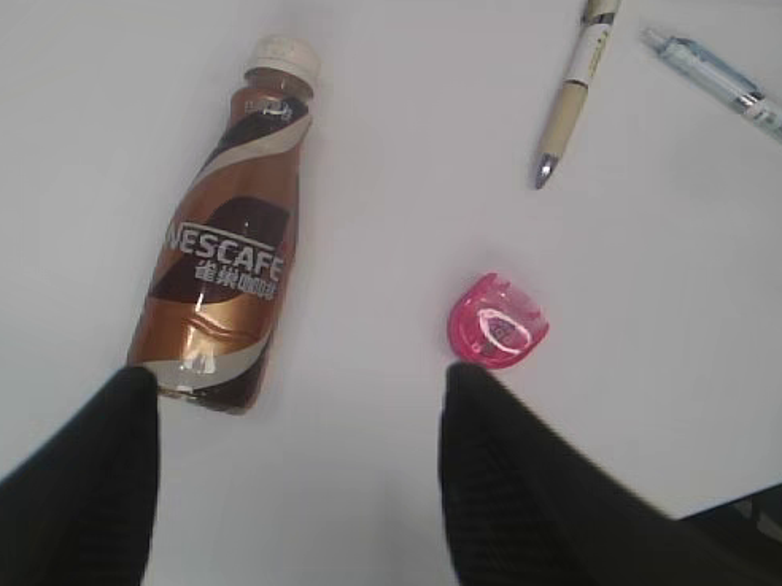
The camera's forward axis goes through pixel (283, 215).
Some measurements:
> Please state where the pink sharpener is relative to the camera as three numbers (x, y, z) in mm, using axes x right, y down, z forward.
(94, 48, 345)
